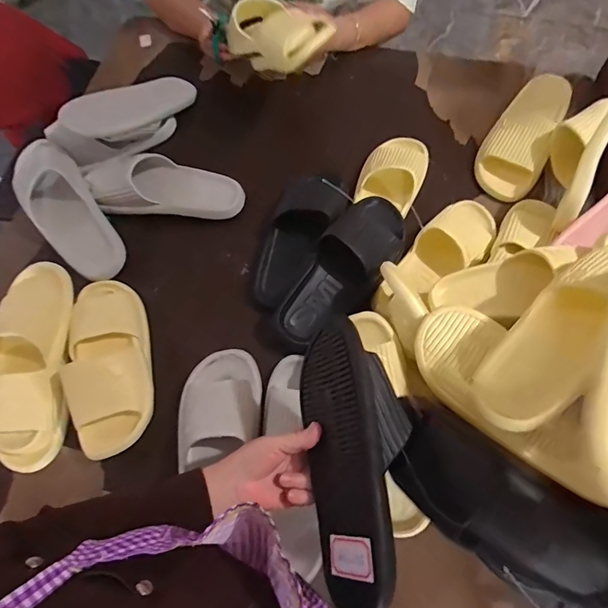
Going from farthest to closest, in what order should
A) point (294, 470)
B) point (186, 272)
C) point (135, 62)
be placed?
point (135, 62)
point (186, 272)
point (294, 470)

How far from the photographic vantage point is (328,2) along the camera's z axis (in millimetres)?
931

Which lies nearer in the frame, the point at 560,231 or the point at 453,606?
the point at 453,606

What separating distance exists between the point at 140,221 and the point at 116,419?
1.097 ft

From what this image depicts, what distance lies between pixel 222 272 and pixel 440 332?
36.8cm

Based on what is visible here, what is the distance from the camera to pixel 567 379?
41.4cm

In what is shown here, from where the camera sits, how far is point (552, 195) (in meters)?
0.74

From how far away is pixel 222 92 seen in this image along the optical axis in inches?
33.30

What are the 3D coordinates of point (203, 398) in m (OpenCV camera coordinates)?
(-0.140, 0.131, 0.605)

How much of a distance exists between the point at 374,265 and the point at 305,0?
65.3 centimetres

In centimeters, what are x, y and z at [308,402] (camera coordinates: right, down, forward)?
(0.4, 10.7, 47.2)

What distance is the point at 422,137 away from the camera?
0.81 meters

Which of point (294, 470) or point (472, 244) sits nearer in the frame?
point (294, 470)

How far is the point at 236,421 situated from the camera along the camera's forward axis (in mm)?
569

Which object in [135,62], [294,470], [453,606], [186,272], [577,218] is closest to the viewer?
[294,470]

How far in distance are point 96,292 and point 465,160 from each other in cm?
66.6

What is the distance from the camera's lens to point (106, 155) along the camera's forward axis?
80.8 cm

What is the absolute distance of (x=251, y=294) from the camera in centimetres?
69.4

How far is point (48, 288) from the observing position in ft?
2.19

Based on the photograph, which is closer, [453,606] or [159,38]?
[453,606]

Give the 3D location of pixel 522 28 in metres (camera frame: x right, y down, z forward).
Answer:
(0.996, -1.254, 1.981)

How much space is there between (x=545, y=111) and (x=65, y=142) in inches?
32.96

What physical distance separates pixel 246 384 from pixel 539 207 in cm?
56.1
